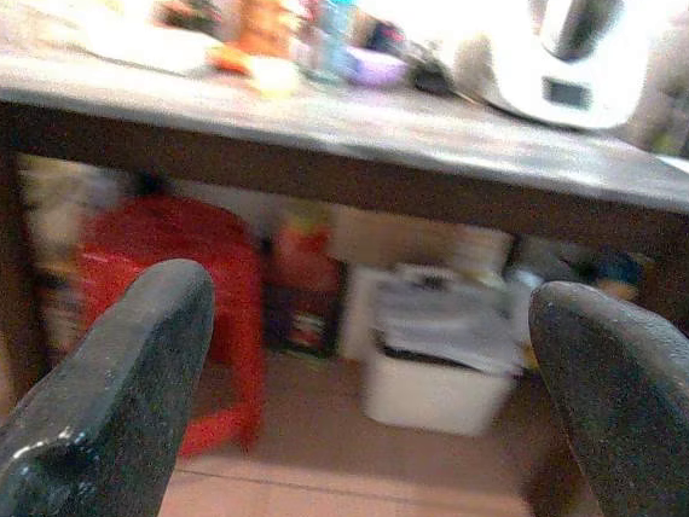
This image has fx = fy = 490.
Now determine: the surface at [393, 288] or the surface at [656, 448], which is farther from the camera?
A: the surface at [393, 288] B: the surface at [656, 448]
A: the surface at [393, 288]
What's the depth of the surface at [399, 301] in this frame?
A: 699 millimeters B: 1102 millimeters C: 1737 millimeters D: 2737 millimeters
B: 1102 millimeters
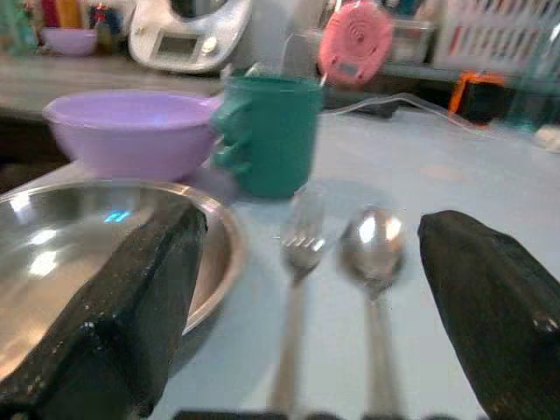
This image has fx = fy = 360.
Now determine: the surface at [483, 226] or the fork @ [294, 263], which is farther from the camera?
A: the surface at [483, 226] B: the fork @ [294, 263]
B: the fork @ [294, 263]
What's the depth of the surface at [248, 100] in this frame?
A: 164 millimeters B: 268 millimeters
B: 268 millimeters
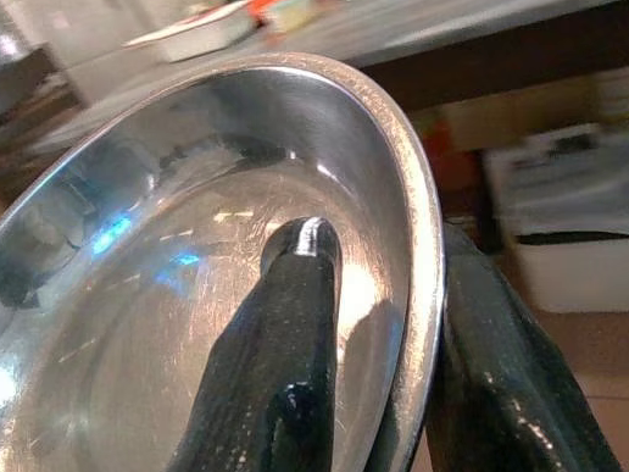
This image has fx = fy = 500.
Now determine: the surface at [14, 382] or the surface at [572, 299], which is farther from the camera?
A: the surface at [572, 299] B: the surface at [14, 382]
A: the surface at [572, 299]
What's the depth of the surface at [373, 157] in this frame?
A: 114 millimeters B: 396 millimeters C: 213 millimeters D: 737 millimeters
A: 114 millimeters
